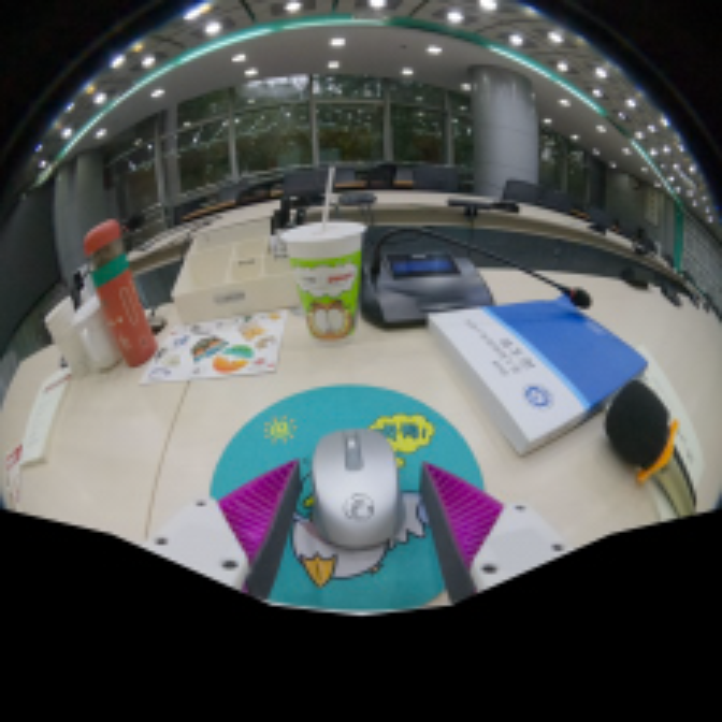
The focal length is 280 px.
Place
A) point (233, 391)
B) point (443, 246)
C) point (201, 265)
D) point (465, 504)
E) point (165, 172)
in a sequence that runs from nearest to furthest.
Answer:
point (465, 504)
point (233, 391)
point (201, 265)
point (443, 246)
point (165, 172)

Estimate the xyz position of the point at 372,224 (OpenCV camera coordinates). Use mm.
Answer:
(56, -708, 1350)

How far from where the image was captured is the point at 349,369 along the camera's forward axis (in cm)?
31.0

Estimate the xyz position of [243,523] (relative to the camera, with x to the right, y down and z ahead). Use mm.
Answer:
(-48, 66, 92)

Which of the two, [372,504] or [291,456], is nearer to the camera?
[372,504]

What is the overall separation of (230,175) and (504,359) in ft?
16.935

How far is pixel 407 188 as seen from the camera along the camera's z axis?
2.925 metres

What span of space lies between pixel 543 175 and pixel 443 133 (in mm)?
2586

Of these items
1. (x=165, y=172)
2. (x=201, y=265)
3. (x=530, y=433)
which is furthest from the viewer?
(x=165, y=172)

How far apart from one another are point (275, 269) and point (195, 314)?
0.504 feet

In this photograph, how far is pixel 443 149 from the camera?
4122mm

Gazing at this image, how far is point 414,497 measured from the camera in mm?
189

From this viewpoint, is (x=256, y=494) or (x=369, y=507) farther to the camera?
(x=369, y=507)

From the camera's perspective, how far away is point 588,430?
215 millimetres

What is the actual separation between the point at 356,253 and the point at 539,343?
24.0cm

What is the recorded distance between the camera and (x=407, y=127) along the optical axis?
147.78 inches

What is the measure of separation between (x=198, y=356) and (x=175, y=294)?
0.134m

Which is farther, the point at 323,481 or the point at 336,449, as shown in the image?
the point at 336,449

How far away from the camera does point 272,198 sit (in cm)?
237.8

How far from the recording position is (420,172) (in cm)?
263.2

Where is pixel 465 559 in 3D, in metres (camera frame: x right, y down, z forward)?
(0.035, 0.067, 0.072)

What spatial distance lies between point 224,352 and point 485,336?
329 mm

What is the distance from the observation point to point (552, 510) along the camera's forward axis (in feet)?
0.526
